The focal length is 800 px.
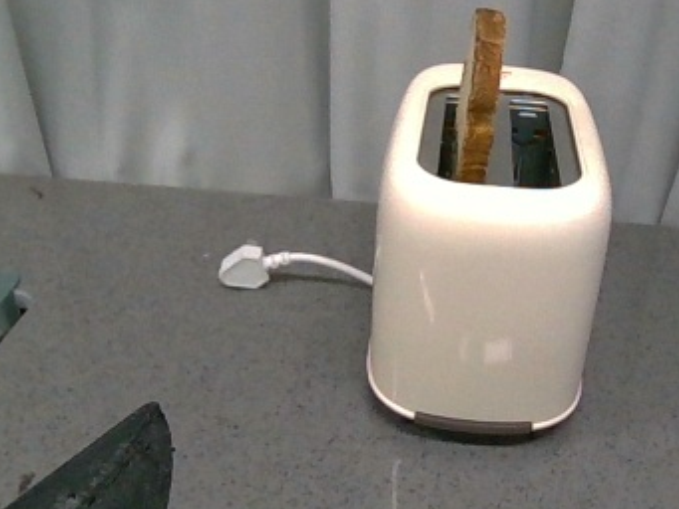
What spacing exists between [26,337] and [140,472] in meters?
0.531

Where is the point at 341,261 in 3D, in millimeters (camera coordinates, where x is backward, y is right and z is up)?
(-656, 3, -6)

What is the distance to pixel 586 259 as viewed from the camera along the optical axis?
407 mm

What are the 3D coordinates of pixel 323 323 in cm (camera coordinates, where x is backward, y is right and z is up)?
(-58.4, -1.0, -5.0)

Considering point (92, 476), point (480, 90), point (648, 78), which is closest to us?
point (92, 476)

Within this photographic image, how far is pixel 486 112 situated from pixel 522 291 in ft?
0.309

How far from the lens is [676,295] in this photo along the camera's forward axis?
61.3 cm

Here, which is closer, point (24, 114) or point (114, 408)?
point (114, 408)

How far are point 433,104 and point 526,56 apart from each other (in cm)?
20.3

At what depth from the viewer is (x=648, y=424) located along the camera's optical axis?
488 mm

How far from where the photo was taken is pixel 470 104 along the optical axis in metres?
0.398

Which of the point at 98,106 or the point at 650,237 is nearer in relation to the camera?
the point at 650,237

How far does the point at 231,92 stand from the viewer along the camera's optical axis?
0.720m

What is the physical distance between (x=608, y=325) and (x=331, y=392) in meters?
0.218

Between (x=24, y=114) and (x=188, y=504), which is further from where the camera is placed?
(x=24, y=114)

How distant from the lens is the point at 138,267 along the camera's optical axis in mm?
655

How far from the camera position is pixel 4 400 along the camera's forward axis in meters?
0.523

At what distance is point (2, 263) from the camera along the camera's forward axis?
665 millimetres

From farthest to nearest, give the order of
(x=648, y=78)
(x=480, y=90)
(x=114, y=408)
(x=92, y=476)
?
1. (x=648, y=78)
2. (x=114, y=408)
3. (x=480, y=90)
4. (x=92, y=476)

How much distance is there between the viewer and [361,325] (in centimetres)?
58.0

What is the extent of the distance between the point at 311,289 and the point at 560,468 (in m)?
0.245

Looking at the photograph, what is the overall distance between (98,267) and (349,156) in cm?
23.4

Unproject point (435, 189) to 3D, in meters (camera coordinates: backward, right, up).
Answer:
(-0.405, 0.049, 0.033)
